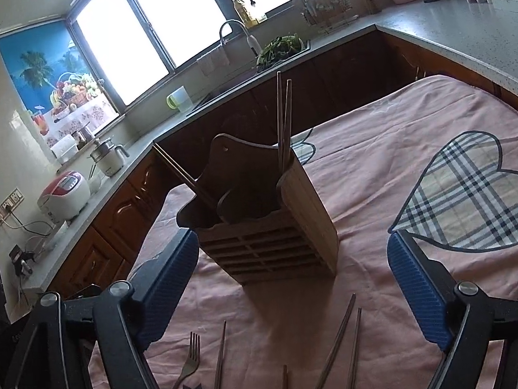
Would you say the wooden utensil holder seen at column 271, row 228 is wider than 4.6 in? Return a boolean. true
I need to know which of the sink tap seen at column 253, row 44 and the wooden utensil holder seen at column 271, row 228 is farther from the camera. the sink tap
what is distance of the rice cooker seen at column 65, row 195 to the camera 100 cm
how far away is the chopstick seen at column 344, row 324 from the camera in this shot 24 cm
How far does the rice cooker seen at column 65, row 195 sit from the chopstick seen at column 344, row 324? 137 cm
